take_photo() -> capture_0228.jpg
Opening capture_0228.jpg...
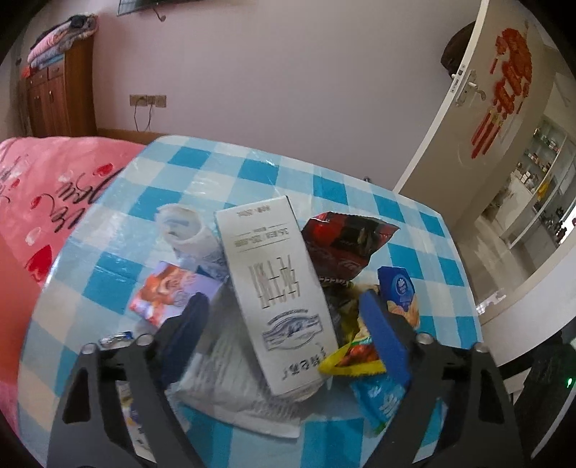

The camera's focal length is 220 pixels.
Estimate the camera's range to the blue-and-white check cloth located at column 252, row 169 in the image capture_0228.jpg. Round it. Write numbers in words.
thirty-two centimetres
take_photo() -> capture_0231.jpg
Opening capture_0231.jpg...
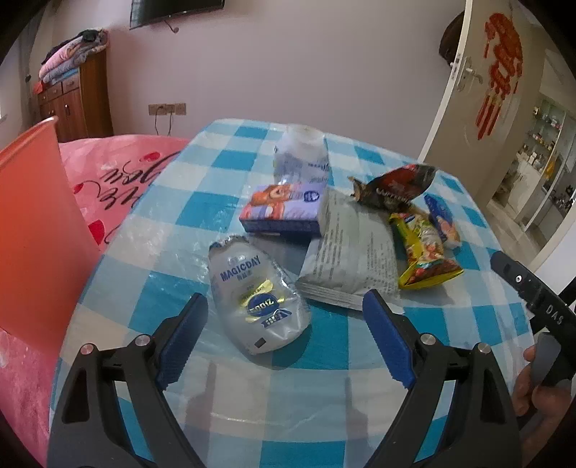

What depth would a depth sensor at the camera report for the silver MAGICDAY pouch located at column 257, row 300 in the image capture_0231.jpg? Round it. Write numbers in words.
fifteen centimetres
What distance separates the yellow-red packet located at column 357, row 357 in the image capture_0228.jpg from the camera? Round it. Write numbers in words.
thirteen centimetres
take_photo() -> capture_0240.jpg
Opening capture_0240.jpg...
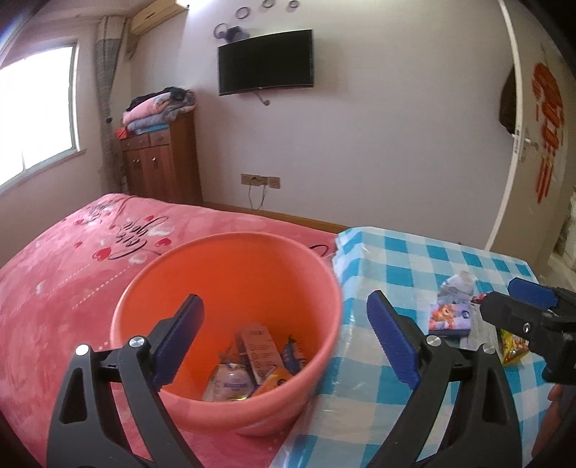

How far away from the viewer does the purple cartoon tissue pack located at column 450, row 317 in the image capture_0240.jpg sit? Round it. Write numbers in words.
twenty-five centimetres
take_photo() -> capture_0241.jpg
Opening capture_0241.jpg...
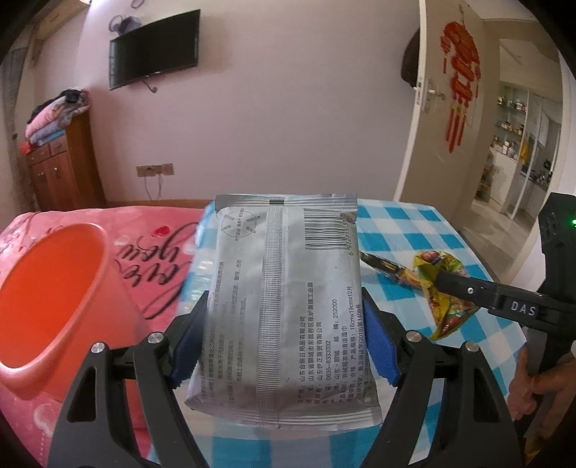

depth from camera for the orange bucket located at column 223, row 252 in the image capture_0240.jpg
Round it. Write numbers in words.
twenty-eight centimetres
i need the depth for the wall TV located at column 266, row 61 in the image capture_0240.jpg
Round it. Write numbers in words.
one hundred fourteen centimetres
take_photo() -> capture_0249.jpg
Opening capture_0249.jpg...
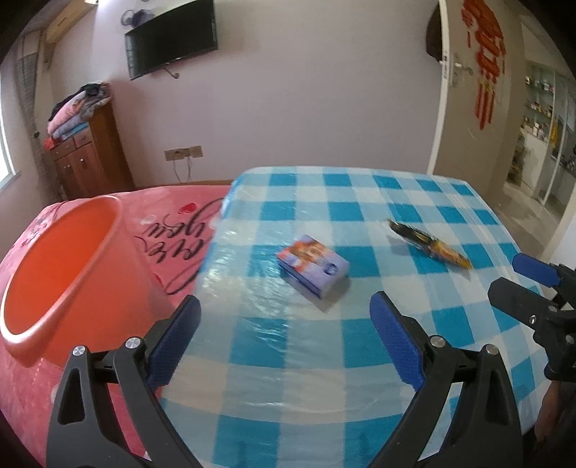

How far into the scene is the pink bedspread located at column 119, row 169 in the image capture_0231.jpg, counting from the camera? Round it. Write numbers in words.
forty-three centimetres
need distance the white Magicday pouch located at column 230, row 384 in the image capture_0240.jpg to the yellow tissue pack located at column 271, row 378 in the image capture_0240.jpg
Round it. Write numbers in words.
five centimetres
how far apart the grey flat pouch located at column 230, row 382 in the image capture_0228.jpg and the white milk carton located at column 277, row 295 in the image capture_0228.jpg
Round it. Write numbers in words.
seven centimetres
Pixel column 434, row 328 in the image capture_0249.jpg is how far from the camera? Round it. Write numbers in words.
nineteen centimetres
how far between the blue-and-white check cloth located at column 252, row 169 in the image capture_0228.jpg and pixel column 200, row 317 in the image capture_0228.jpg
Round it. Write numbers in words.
twenty-seven centimetres
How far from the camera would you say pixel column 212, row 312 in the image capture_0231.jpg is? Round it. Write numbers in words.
fifteen centimetres
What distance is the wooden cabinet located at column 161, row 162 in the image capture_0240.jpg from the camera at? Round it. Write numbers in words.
one hundred sixty-three centimetres
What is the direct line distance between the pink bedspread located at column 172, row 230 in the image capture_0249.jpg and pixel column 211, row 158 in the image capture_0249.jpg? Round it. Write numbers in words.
one hundred nineteen centimetres
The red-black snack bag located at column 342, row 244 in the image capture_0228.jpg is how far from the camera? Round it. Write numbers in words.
fifteen centimetres
